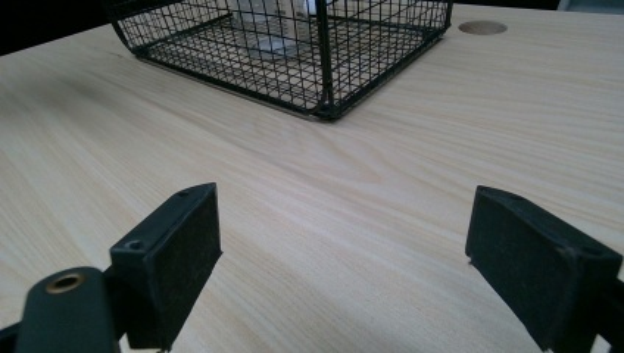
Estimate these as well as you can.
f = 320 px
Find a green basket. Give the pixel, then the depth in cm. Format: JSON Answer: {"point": null, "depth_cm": null}
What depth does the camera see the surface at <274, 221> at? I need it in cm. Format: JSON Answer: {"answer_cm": 17.4}
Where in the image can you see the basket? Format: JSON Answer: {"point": [324, 66]}
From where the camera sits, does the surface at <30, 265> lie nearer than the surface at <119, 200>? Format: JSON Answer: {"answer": true}
